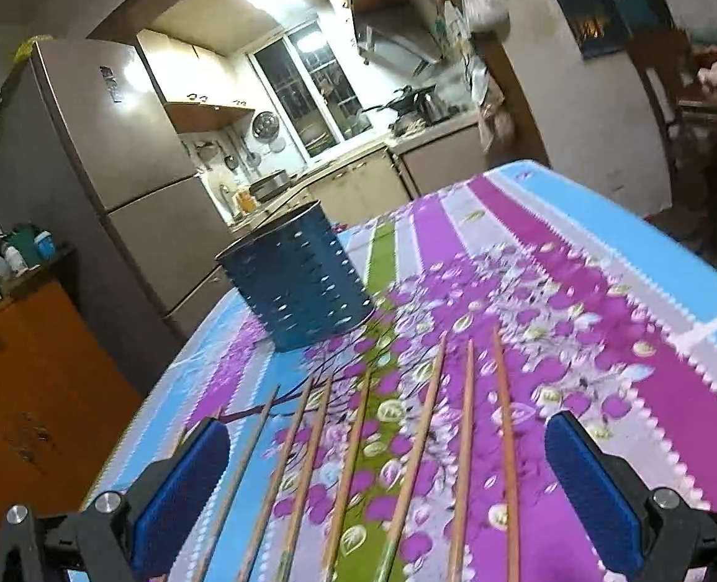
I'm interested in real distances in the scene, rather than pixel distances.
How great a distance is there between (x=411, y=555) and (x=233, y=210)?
10.028 feet

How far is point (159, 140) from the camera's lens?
1.217 meters

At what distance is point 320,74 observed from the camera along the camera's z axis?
3.307m

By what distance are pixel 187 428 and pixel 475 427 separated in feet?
1.197

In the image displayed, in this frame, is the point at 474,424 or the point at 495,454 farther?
the point at 474,424

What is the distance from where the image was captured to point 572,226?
388 mm

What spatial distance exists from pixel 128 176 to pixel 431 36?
1.964 m

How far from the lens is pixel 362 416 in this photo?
0.961 ft

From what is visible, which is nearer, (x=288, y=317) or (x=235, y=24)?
(x=288, y=317)

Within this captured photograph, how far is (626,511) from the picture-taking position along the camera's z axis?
0.057m

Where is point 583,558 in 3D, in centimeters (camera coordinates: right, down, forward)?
(10.3, 12.4, 12.1)

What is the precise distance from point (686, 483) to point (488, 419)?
137 mm

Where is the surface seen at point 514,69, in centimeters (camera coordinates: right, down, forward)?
(61.1, -91.5, 126.6)

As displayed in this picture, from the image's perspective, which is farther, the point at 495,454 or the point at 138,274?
the point at 138,274

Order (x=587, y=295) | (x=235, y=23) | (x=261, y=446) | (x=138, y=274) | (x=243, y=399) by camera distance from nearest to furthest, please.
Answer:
(x=587, y=295), (x=261, y=446), (x=243, y=399), (x=138, y=274), (x=235, y=23)

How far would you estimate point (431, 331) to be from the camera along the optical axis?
35.3 cm

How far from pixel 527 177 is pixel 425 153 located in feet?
3.895

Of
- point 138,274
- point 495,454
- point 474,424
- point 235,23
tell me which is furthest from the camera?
point 235,23

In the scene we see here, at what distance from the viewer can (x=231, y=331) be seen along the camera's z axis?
65.6 cm

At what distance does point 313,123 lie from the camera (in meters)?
3.515

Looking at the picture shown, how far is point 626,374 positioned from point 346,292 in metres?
0.295

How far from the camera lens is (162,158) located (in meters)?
1.211

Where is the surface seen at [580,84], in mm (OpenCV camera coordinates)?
(934, -923, 1267)
